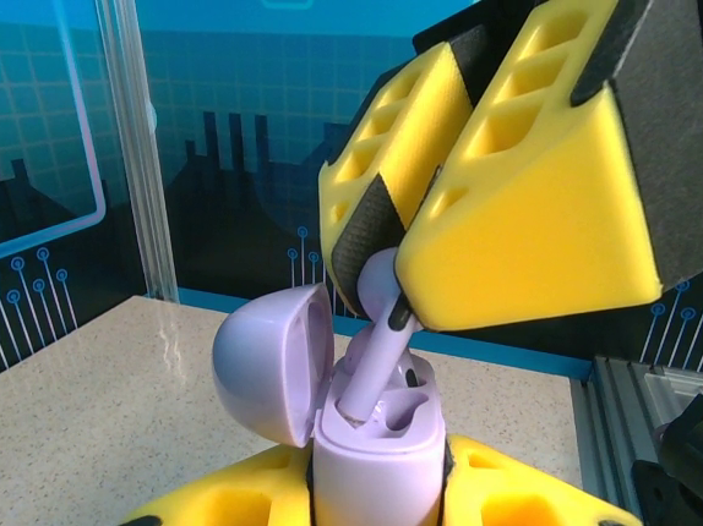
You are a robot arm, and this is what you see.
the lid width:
2.2 cm
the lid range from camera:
7.6 cm
